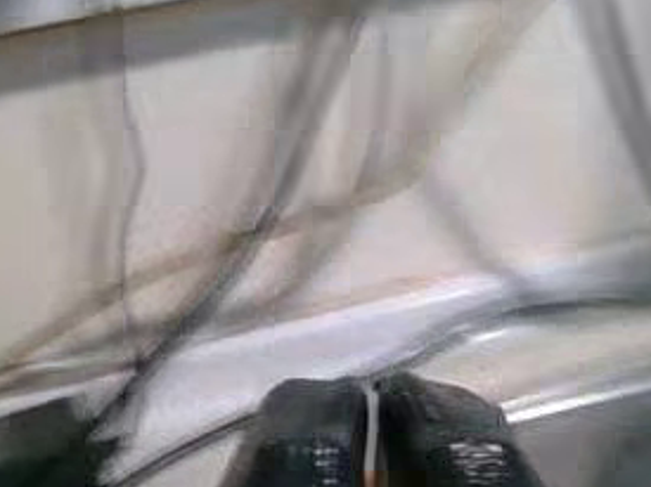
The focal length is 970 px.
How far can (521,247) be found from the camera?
51.8 centimetres

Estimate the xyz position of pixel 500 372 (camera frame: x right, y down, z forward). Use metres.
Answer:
(0.086, 0.066, 0.473)

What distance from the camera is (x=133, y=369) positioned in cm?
45.5

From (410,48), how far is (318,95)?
5.0 cm

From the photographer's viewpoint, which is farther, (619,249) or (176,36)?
(619,249)

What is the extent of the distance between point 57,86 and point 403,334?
21.2 cm

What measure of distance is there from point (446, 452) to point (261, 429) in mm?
16

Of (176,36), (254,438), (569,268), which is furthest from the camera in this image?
(569,268)

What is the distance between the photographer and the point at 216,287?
0.477m

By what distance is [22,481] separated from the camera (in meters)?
0.411

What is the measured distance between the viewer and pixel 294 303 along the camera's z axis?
49.1 centimetres

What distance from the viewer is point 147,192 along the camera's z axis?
451 millimetres

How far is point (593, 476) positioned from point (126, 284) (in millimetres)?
230

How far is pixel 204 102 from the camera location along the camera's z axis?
1.468 ft

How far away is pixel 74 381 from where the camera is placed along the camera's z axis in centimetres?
45.4

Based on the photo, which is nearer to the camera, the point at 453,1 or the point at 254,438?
the point at 254,438

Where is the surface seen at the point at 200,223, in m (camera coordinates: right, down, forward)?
(-0.062, -0.008, 0.463)

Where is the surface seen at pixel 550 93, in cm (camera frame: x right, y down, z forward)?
(11.3, -7.4, 49.5)

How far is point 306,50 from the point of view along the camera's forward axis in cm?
45.4

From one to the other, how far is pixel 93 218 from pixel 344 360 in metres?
0.145

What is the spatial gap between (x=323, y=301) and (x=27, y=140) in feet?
0.549

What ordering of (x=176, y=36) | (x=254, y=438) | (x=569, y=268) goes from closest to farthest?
(x=254, y=438)
(x=176, y=36)
(x=569, y=268)
